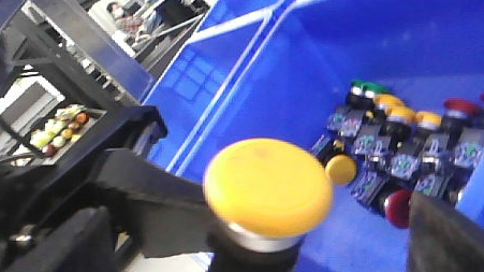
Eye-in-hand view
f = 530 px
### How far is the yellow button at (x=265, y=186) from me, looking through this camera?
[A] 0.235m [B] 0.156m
[B]

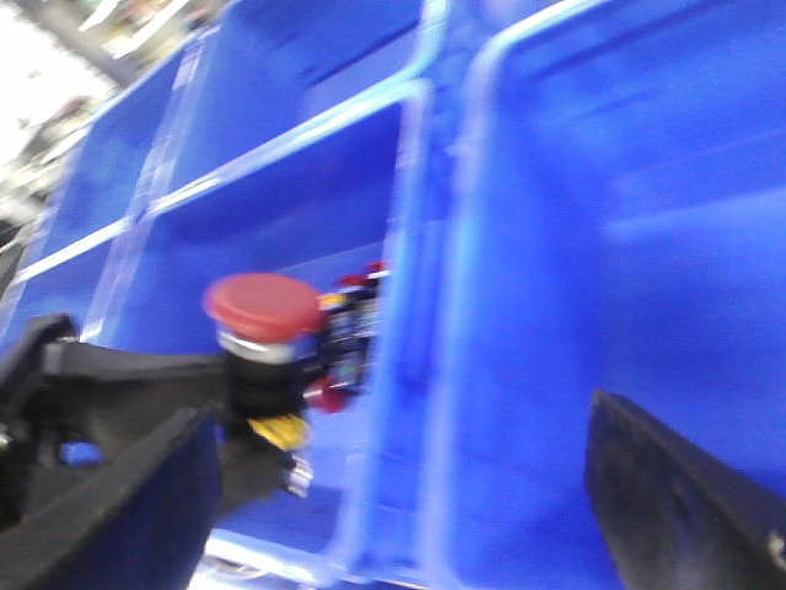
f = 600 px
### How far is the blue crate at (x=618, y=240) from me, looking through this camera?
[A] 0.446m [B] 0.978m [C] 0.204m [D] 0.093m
[A]

